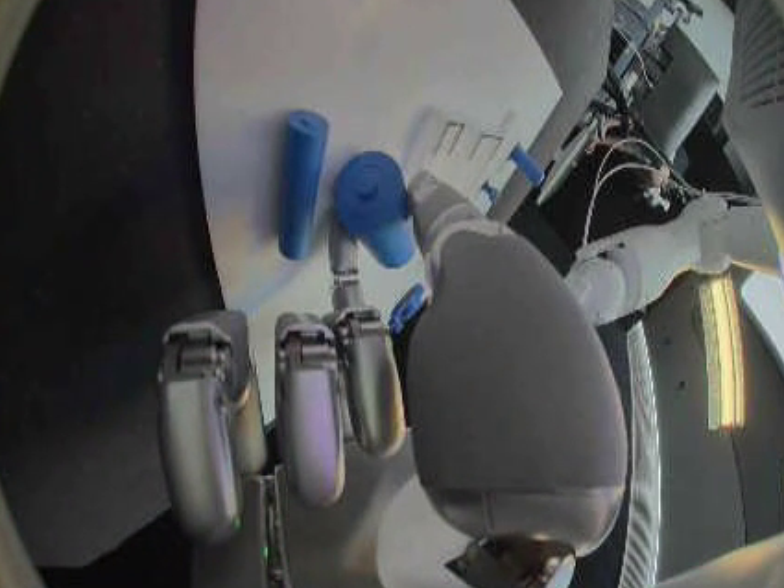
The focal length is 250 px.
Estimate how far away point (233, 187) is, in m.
0.074
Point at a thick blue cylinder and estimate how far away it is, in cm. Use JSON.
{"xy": [307, 131], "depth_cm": 6.6}
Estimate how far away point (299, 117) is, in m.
0.068
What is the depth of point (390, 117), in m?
0.108
